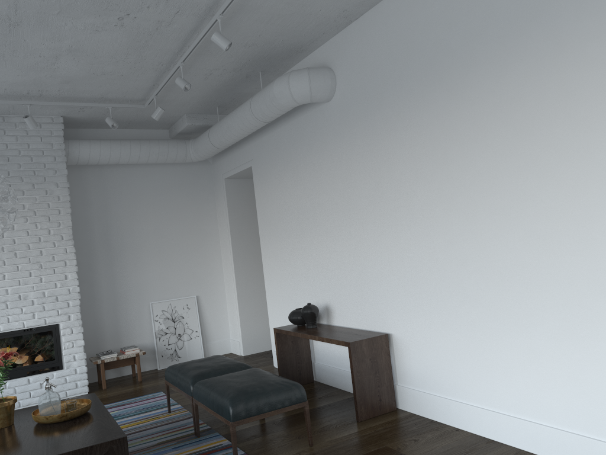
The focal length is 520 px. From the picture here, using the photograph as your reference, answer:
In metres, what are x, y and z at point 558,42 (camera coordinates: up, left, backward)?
(1.00, -1.39, -2.84)

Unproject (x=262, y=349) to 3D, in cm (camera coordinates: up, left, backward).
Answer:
(-169, 56, -731)

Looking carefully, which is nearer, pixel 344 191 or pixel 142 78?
pixel 344 191

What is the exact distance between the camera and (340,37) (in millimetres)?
4586

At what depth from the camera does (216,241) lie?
7538 millimetres

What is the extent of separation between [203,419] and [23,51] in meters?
3.41

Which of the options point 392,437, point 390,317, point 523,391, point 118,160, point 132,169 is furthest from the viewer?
point 132,169

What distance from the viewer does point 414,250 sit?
3981mm

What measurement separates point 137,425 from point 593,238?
3.88 metres

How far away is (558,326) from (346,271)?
83.2 inches

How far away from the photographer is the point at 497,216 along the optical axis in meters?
3.29

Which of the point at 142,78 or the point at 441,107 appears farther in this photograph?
the point at 142,78

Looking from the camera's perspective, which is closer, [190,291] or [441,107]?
[441,107]

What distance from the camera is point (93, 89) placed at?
5350 millimetres

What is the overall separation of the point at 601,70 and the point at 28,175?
5622mm

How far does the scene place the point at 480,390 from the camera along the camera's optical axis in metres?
3.53

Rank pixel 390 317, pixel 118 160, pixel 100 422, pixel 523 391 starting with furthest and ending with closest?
1. pixel 118 160
2. pixel 390 317
3. pixel 100 422
4. pixel 523 391

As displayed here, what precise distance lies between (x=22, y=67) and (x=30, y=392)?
3436mm

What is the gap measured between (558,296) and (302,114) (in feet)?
10.2

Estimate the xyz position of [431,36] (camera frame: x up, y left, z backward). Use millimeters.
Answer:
(1328, -892, -3653)

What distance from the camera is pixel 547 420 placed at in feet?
10.2

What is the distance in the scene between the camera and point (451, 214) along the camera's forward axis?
3.62m

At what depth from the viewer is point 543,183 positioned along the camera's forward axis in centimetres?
299
